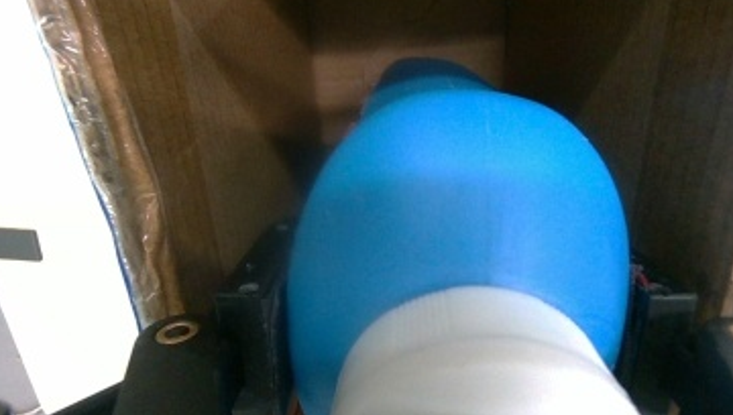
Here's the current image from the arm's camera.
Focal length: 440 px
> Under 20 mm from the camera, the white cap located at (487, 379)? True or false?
False.
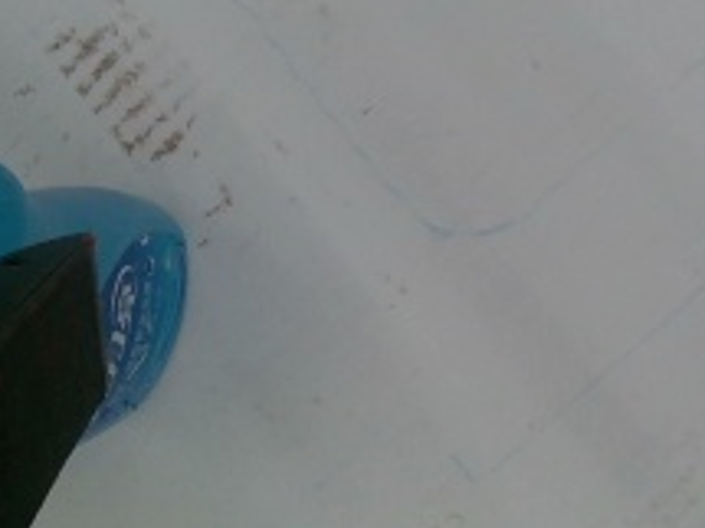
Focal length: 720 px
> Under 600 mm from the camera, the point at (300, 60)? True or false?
True.
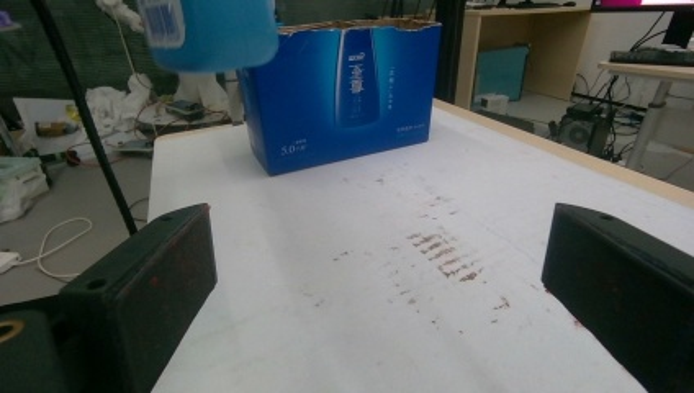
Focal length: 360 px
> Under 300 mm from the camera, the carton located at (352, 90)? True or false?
False.
